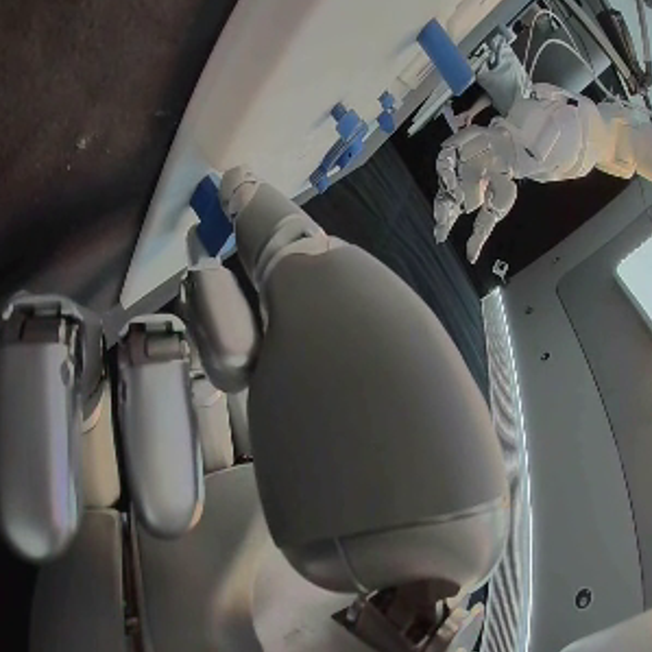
Prompt: For this image, determine the depth of the spot at (x=29, y=249). Answer in centimetres.
Response: 6.3 cm.

Prompt: Judging from the image, how far is the spot at (x=140, y=118) from the spot at (x=256, y=105) in centimetres?
Response: I'd say 3.8 cm.

Prompt: Let me know the depth of the spot at (x=153, y=59). Answer in centimetres.
Response: 5.7 cm or so.

Prompt: Tell me if the spot at (x=131, y=116) is farther away than the spot at (x=478, y=64).
Response: no

Prompt: distance from camera to the spot at (x=256, y=105) in centimetres?
Response: The depth is 8.2 cm.

Prompt: What's the range from the camera to the spot at (x=535, y=354) in centimetres?
Response: Approximately 212.4 cm.

